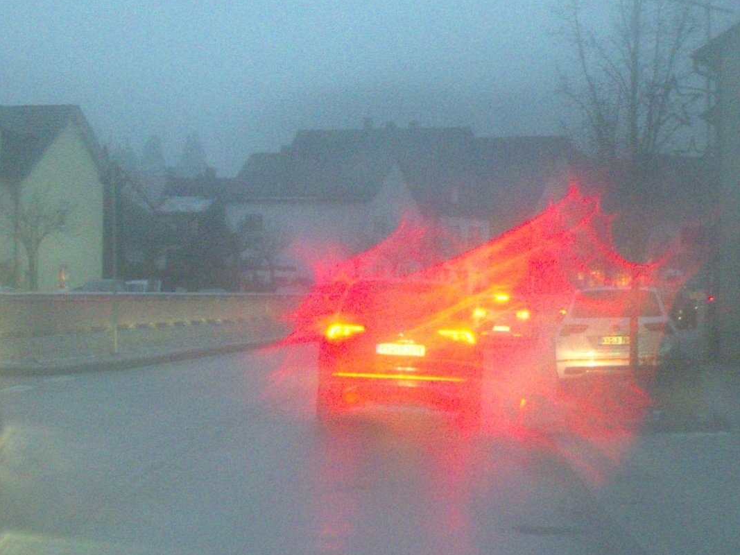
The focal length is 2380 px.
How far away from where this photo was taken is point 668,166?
86.1 feet

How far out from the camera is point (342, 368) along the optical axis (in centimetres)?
2493

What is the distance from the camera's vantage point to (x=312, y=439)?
82.3 ft

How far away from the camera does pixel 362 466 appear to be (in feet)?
81.6

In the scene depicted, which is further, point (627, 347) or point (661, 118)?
point (627, 347)

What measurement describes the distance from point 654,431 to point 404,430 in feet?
8.51

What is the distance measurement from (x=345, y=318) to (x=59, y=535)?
454 inches

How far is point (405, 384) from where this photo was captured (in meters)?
24.9

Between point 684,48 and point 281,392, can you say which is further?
point 684,48

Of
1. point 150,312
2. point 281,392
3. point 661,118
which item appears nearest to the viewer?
point 281,392

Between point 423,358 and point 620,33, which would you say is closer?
point 423,358

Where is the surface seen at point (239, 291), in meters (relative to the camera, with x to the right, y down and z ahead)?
(-2.94, 0.31, 53.45)

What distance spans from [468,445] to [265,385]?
221 cm

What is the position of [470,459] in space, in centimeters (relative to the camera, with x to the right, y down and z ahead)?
(105, 189, 2477)

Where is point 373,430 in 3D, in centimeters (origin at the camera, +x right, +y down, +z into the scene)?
(4, 160, 2495)

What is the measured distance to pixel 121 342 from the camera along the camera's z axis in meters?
39.7

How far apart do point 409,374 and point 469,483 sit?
1.29 meters

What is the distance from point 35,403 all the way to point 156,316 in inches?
1185

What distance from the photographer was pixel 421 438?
24.9m

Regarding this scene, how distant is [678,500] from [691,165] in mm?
10220

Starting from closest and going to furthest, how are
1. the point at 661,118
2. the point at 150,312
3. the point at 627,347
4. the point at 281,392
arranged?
1. the point at 281,392
2. the point at 661,118
3. the point at 627,347
4. the point at 150,312

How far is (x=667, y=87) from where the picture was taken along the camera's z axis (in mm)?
26220

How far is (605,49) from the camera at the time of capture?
87.7 ft
